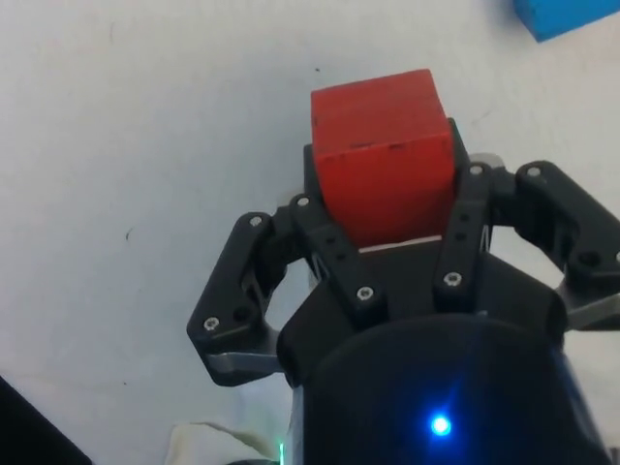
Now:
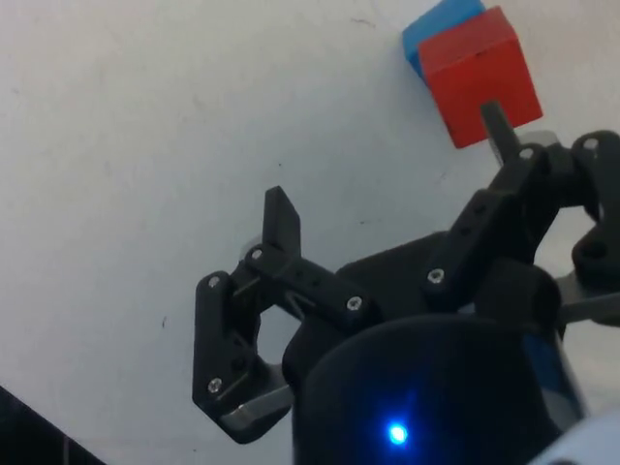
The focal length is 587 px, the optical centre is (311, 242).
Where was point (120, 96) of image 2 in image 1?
out of view
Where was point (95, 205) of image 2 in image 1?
[83, 77]
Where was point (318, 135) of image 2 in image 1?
[369, 43]
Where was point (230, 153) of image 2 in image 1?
[264, 44]
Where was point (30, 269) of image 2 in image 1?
out of view
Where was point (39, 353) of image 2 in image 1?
out of view
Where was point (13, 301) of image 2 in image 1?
out of view
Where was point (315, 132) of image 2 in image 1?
[367, 39]
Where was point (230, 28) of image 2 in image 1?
out of view
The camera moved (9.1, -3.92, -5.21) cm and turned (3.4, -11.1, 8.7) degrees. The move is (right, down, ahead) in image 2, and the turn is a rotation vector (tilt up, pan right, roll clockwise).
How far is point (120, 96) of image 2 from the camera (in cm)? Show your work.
In image 1: out of view, so can't triangulate
Estimated depth ~ 43.3 cm
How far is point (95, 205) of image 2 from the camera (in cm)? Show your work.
In image 1: (83, 77)
Lens distortion: small
With the camera's turn undone = (83, 77) rotated by (-3.4, 11.1, -8.7) degrees = (190, 148)
Parallax in x = 190 - 95 = 95 px
Pixels from centre = 190 - 311 = -121 px
Depth = (focal length * move right - pixels from centre * move ahead) / parallax = (587 * 9.1 - (-121) * (-5.21)) / 95 = (5341.7 - 630.41) / 95 = 4711.29 / 95 = 49.6 cm
